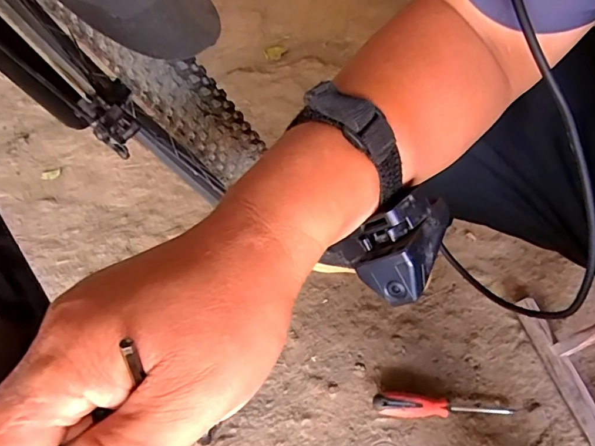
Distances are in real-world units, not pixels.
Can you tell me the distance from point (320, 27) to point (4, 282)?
1.18 meters

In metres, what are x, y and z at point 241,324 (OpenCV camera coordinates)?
(-0.019, 0.036, 0.164)

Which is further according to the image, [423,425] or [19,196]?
[19,196]

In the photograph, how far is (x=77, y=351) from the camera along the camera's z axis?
15.1 centimetres

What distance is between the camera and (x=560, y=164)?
13.73 inches

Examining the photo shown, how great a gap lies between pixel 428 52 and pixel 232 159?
0.18 m

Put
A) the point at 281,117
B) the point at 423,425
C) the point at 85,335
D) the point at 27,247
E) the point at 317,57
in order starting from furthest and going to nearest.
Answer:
the point at 317,57 > the point at 281,117 > the point at 27,247 > the point at 423,425 > the point at 85,335

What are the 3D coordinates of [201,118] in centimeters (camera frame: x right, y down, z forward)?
(-7.1, -7.8, 35.0)

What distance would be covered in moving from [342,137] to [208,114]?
6.47 inches

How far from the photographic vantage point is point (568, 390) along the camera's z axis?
2.150 ft

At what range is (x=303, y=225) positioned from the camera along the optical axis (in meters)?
0.19

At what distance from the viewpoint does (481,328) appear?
73.4 centimetres

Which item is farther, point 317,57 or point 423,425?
point 317,57

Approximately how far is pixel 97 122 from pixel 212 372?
43.6 cm

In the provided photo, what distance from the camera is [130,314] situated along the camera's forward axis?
0.15 metres

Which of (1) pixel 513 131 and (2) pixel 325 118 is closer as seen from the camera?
(2) pixel 325 118

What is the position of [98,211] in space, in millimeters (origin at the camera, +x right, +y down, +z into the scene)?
(-382, -22, 920)

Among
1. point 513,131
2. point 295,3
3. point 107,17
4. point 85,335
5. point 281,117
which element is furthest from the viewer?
point 295,3

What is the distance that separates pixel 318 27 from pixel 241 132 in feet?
3.22

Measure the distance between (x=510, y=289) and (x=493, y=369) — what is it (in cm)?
14.5

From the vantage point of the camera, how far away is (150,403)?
151 mm

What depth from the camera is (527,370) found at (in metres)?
0.68

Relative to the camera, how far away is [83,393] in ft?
0.50
